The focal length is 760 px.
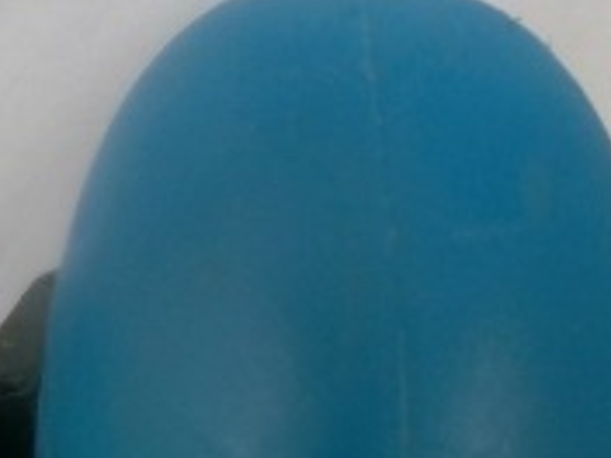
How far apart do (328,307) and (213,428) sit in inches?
0.61

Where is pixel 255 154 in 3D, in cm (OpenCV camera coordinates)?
(-0.5, -0.8, 7.9)

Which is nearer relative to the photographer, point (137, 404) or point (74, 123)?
point (137, 404)

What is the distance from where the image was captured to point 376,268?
7.4cm

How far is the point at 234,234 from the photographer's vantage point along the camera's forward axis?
74mm

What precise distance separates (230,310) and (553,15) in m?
0.154

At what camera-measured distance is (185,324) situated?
0.233ft

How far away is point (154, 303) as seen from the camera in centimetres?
7.3

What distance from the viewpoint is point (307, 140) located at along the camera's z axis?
0.080 meters

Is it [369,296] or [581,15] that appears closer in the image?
[369,296]

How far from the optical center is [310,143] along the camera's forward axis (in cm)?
8.0

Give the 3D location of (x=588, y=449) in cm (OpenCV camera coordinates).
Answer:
(2.6, 2.0, 7.1)

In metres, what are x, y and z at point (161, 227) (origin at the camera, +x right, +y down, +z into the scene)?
(-0.015, 0.000, 0.076)

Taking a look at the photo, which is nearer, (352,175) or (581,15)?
(352,175)

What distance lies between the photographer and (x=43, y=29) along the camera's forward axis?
0.634 ft

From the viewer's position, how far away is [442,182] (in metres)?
0.079

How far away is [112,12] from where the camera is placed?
19.3cm

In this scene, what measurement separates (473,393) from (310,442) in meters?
0.016

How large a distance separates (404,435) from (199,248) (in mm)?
26
